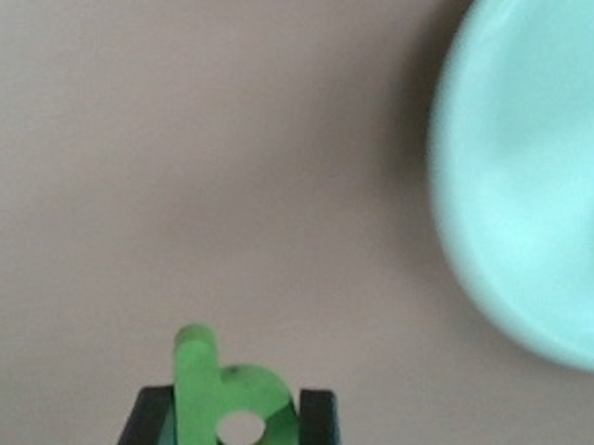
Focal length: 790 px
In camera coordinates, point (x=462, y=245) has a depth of 28.8 centimeters.
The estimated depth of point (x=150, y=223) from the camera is 29.3 centimeters.
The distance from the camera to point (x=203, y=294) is 30.7 centimeters.
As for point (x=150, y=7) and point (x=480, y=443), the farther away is point (x=480, y=443).
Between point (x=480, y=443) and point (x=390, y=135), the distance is 14.8 centimeters.
